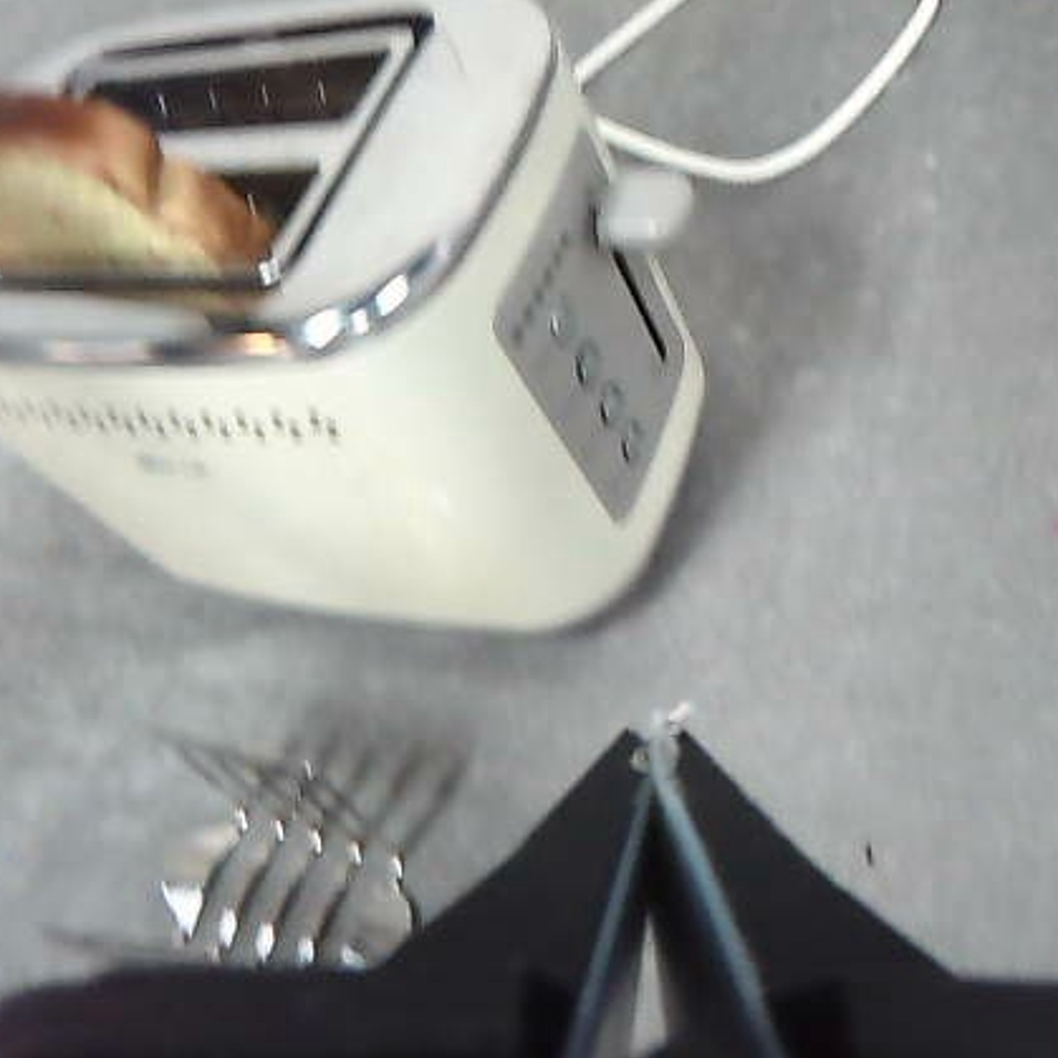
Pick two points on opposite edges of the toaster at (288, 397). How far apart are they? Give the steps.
Real span ≈ 22.0 cm
Endpoints: (243, 10), (313, 607)
Apparent span = √((313 - 243)² + (607 - 10)²) = 601 px
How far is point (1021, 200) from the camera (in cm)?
48.6
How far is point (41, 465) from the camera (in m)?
0.418
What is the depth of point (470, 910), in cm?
8.8
